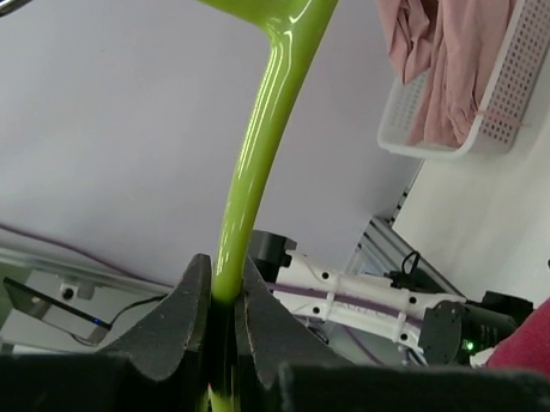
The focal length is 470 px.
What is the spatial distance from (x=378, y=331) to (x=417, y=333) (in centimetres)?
3.6

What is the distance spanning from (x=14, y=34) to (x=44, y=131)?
176 millimetres

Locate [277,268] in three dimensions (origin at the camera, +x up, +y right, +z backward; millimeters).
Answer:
(-64, 2, -485)

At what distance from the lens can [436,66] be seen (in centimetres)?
69.6

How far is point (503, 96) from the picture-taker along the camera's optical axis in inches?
27.49

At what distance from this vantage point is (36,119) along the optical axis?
829 mm

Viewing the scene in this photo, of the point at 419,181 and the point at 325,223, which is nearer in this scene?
the point at 419,181

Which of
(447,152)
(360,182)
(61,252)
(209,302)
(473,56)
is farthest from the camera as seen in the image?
(360,182)

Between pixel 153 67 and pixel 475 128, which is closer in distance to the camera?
pixel 475 128

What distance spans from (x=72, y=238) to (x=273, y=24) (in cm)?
95.1

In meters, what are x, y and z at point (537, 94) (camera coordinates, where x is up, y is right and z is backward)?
(0.169, 0.394, -0.732)

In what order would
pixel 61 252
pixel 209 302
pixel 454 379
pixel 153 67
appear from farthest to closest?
pixel 61 252 > pixel 153 67 > pixel 209 302 > pixel 454 379

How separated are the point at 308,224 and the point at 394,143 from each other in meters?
0.27

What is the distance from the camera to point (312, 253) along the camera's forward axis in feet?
3.53

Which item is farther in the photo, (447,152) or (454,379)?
(447,152)

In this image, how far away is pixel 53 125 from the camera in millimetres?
839

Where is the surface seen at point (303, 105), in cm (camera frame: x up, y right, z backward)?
(19.9, 5.6, -93.8)

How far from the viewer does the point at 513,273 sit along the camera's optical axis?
0.69m

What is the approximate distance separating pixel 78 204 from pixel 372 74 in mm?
640

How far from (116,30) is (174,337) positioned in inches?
33.05

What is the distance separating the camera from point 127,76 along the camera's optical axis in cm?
83.8

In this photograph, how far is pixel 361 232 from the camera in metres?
1.08

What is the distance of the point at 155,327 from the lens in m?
0.09
